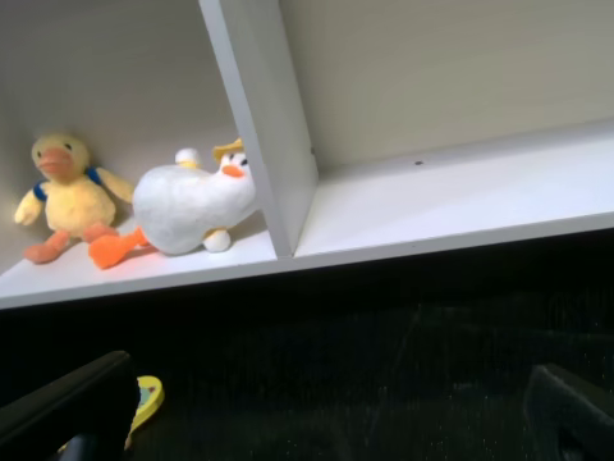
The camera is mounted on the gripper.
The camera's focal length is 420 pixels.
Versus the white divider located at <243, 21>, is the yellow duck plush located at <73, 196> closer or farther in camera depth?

Farther.

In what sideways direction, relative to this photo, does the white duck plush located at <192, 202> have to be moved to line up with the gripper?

Right.

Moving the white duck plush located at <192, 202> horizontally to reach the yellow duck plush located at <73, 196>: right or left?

Left.

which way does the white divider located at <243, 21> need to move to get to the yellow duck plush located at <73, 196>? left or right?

Left.

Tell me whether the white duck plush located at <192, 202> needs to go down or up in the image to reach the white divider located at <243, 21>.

Up.

